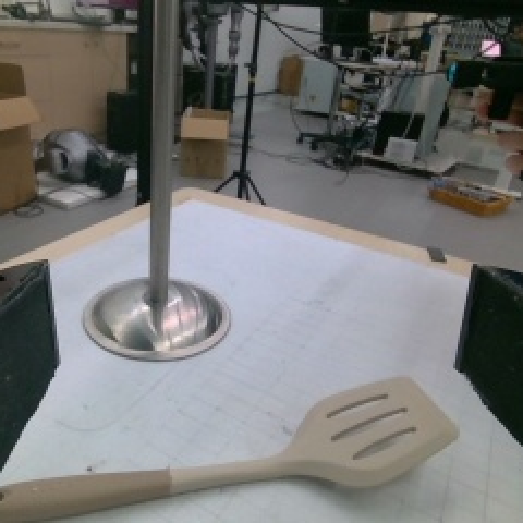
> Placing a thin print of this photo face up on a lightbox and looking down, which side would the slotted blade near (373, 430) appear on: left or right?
Right
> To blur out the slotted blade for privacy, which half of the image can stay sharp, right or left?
Left
